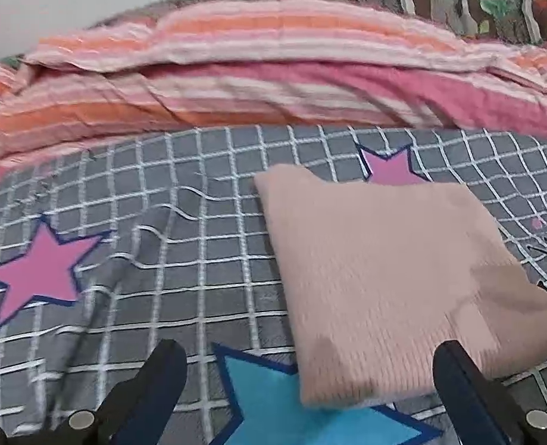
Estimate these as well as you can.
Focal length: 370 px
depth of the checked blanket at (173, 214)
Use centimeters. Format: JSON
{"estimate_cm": 41.1}

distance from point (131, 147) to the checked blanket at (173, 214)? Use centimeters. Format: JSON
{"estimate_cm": 14.3}

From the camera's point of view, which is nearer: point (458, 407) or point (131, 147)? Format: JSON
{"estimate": "point (458, 407)"}

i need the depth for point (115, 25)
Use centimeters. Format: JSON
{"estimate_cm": 56.0}

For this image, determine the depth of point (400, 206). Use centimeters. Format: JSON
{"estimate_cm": 34.5}

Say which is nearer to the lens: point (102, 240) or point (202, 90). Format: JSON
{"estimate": "point (102, 240)"}

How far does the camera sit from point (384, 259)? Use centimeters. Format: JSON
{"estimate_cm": 28.4}

